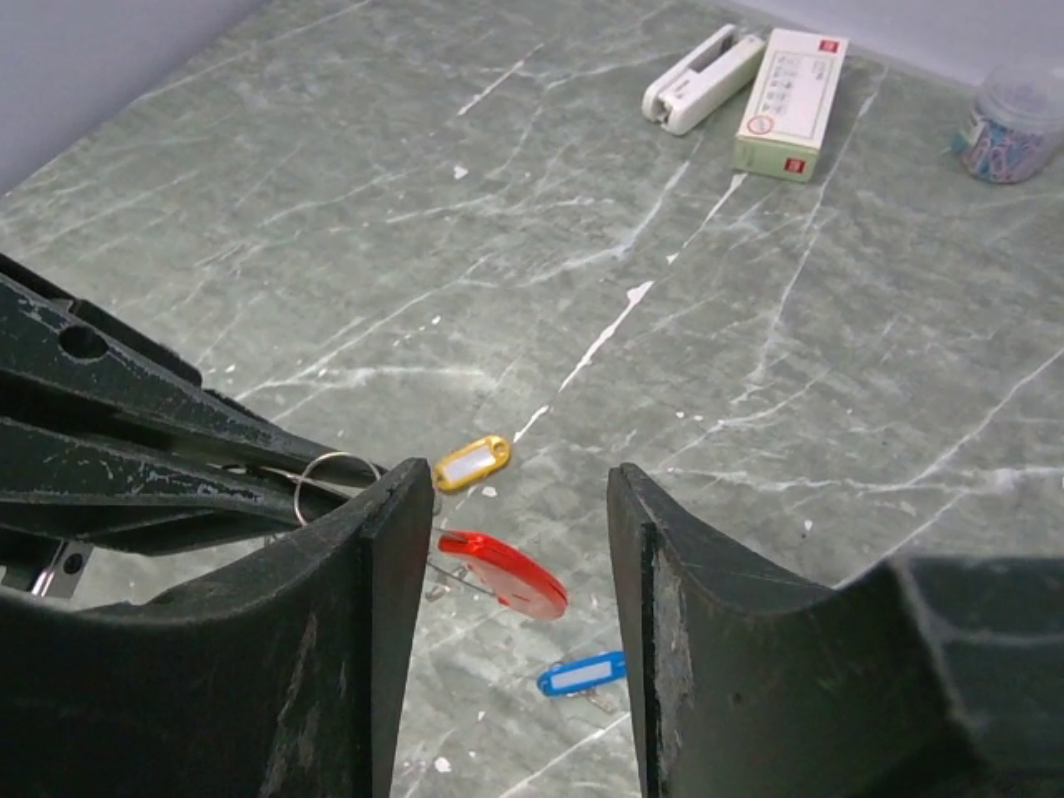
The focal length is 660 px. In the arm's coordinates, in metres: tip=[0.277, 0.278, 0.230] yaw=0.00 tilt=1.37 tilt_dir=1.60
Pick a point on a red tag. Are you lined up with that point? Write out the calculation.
Red tag: pixel (502, 576)
Going straight down, the gripper lands at: (592, 623)
Error right in the picture ≈ -0.014 m
Error up in the picture ≈ -0.014 m, ignoring height (the point only appears above the landing spot because of the viewpoint)
Picture right, in the arm's axes = (cos(yaw), sin(yaw)) = (cos(0.00), sin(0.00)) = (1.000, 0.000)
Picture up, in the arm's axes = (-sin(yaw), cos(yaw)) = (0.000, 1.000)
Move = error right × picture right + error up × picture up = -0.014 × (1.000, 0.000) + (-0.014) × (0.000, 1.000) = (-0.014, -0.014) m
Target = tip + move = (0.277, 0.278) + (-0.014, -0.014) = (0.263, 0.264) m
Distance to move = √((-0.014)² + (-0.014)²) = 0.01980 m
Lined up (within 0.02 m)? 0.01980 < 0.02, so yes
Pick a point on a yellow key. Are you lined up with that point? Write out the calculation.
Yellow key: pixel (469, 464)
Going straight down, the gripper lands at: (592, 623)
Error right in the picture ≈ -0.070 m
Error up in the picture ≈ 0.090 m
Picture right, in the arm's axes = (cos(yaw), sin(yaw)) = (cos(0.00), sin(0.00)) = (1.000, 0.000)
Picture up, in the arm's axes = (-sin(yaw), cos(yaw)) = (0.000, 1.000)
Move = error right × picture right + error up × picture up = -0.070 × (1.000, 0.000) + 0.090 × (0.000, 1.000) = (-0.070, 0.090) m
Target = tip + move = (0.277, 0.278) + (-0.070, 0.090) = (0.207, 0.368) m
Distance to move = √((-0.070)² + 0.090²) = 0.114 m
Lined up (within 0.02 m)? 0.114 ≥ 0.02, so no
